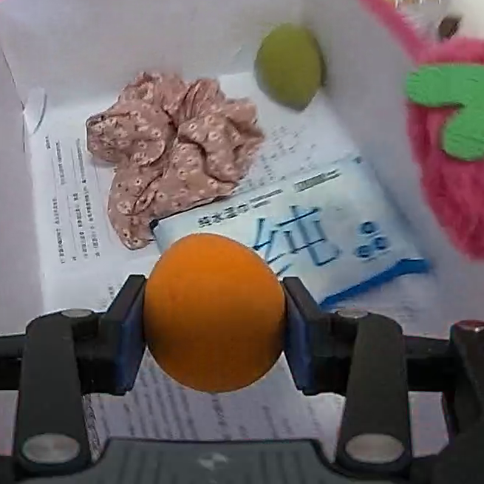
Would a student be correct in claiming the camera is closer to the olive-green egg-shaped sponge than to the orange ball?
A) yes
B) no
B) no
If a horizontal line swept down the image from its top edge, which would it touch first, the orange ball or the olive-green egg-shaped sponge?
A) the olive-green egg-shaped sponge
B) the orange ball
A) the olive-green egg-shaped sponge
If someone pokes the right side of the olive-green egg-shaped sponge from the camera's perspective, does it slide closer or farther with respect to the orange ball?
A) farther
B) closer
B) closer
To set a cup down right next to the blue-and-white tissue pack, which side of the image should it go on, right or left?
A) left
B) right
B) right
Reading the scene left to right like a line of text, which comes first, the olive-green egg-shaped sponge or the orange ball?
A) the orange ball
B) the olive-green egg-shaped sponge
A) the orange ball
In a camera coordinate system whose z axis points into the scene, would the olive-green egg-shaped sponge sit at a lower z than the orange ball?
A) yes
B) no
B) no
